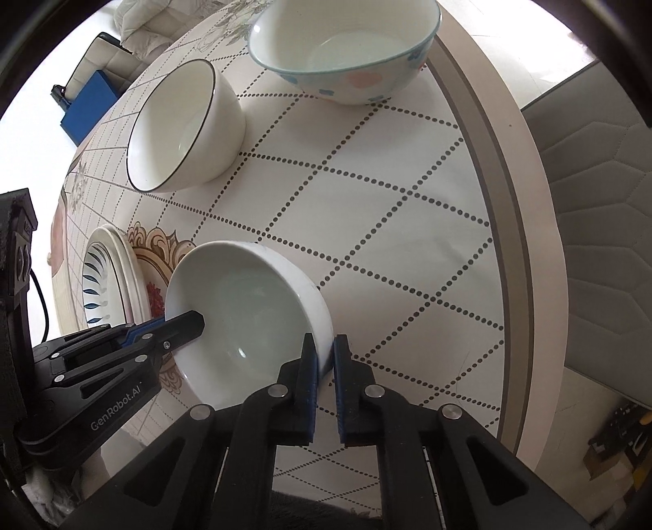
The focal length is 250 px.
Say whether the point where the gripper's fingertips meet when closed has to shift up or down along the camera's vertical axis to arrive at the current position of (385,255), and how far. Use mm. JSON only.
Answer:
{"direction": "up", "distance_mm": 51}

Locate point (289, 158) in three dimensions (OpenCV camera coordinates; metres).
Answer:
(-0.025, -0.087, 0.169)

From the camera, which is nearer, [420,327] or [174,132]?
[420,327]

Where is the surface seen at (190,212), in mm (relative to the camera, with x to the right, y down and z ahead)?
(-123, -61, 206)

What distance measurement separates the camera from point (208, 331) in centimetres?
15.9

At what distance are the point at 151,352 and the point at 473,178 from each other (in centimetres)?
21.6

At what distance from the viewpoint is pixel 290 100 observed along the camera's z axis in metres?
0.16

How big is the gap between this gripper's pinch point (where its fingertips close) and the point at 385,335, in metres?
0.05

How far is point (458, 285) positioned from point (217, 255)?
146 mm

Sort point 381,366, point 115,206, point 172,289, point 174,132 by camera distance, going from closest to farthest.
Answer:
point 172,289 < point 381,366 < point 174,132 < point 115,206

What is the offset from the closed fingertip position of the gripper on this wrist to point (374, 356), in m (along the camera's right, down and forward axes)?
(0.034, 0.018, 0.036)

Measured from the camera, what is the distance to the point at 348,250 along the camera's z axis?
163 mm

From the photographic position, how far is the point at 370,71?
89 mm

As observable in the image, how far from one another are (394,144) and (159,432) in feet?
1.64

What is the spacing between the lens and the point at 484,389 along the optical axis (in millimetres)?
141

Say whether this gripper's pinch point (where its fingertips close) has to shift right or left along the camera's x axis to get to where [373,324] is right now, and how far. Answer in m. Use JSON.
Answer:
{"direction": "right", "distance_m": 0.033}

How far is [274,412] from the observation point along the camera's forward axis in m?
0.07

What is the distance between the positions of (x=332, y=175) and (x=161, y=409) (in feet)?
1.23

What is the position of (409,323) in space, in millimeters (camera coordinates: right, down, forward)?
(56, 30, 155)

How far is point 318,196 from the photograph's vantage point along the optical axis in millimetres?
165

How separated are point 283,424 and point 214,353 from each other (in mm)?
114

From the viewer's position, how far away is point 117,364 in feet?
0.28

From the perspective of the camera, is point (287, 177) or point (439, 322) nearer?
point (439, 322)

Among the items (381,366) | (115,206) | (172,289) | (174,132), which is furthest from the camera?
(115,206)

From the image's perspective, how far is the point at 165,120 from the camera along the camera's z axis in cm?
16.9

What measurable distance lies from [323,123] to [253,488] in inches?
7.75

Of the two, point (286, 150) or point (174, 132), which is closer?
point (286, 150)
